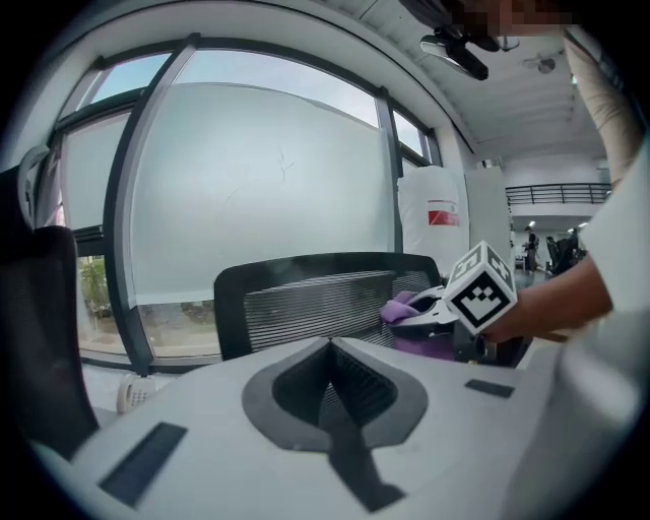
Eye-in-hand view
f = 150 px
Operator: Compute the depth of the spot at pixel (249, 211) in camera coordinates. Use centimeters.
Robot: about 69.1cm
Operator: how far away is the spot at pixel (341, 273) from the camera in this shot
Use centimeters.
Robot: about 27.2cm
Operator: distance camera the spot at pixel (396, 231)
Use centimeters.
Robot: about 109.1cm
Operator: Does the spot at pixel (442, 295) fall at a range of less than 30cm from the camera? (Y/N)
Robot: Y
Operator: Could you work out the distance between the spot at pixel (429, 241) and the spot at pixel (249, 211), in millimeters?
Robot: about 818mm
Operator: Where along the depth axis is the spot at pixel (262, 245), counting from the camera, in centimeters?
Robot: about 73.5cm
